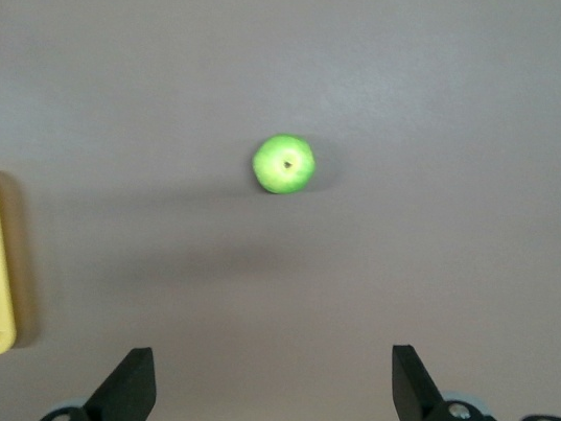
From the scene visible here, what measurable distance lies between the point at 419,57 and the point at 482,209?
0.226 metres

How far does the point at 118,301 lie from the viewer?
0.603 meters

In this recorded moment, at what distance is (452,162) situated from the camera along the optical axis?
0.544 m

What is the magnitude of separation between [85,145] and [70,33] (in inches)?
5.72

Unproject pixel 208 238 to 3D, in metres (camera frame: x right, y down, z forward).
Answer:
(-0.102, 0.040, 0.579)

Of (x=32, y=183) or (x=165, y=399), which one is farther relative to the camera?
(x=165, y=399)

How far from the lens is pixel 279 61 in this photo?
0.530 m

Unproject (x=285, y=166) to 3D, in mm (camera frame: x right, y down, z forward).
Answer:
(7, -53, 492)

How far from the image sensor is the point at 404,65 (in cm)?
52.4

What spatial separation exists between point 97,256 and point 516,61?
637mm

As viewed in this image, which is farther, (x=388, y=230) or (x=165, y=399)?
(x=165, y=399)

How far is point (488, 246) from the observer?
56.3cm

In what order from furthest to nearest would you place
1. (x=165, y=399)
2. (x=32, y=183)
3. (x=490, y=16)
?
(x=165, y=399), (x=32, y=183), (x=490, y=16)

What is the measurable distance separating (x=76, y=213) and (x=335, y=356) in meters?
0.428

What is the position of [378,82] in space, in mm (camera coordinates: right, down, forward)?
(131, -171, 529)

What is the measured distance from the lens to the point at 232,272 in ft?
1.926

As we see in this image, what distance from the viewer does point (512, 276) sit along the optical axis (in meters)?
0.569

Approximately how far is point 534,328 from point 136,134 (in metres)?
0.639

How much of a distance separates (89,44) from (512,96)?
0.567m

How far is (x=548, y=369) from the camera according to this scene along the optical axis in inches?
23.34

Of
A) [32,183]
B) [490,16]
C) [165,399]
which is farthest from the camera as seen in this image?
[165,399]

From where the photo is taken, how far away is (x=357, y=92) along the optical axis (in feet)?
1.748
